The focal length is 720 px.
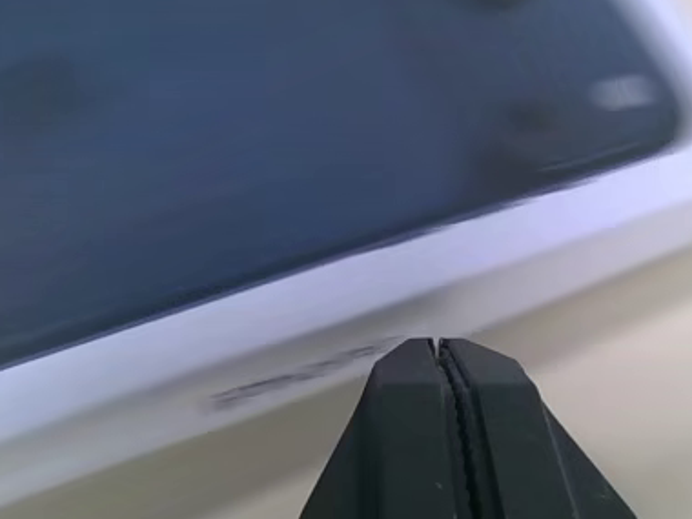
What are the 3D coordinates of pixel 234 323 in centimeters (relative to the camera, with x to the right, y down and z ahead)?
(-1.4, 0.8, 9.3)

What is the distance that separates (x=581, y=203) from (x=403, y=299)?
32 millimetres

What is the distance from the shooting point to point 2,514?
9.4 cm

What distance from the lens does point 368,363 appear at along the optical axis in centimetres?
9.9

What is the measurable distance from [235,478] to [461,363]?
3.7 cm

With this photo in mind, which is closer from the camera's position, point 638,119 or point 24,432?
point 24,432

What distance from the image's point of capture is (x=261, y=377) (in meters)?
0.095

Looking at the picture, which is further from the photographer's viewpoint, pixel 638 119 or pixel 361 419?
pixel 638 119

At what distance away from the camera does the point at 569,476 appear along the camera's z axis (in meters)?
0.067

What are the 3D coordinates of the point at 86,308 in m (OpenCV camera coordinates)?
(-0.033, 0.006, 0.091)

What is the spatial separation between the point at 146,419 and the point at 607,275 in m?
0.075

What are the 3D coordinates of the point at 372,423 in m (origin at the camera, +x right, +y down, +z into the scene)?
(0.003, 0.017, 0.072)

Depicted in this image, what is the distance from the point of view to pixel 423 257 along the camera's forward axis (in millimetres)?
99

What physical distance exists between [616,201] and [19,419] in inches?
3.46

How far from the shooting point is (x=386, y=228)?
10.1 centimetres

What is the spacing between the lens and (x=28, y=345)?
0.089m

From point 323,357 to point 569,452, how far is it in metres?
0.037

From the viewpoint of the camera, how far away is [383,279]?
0.097 m

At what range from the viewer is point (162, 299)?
9.3 cm
